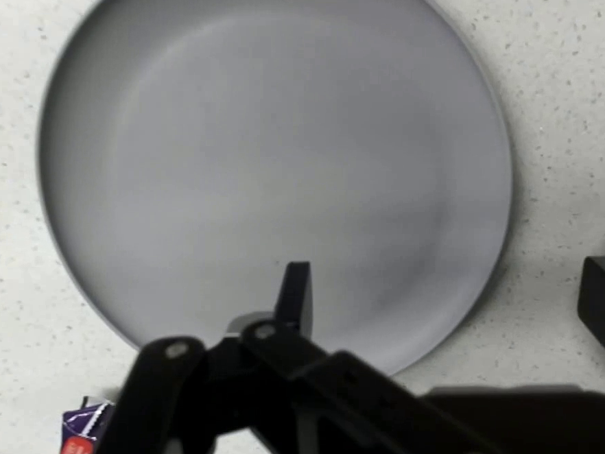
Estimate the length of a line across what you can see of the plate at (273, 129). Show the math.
Physical size ~ 26.4 cm
Edges: (39, 177), (512, 177)
Size in the image = 512 - 39 = 473 px
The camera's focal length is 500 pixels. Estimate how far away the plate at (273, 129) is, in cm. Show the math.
Depth = focal length * physical size / size in the image = 500 * 26.4 / 473 = 27.9 cm
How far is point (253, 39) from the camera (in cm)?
27.1
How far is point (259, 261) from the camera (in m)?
0.307
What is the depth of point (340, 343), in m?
0.322
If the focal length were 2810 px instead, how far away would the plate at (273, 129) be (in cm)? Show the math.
Depth = focal length * physical size / size in the image = 2810 * 26.4 / 473 = 156.8 cm
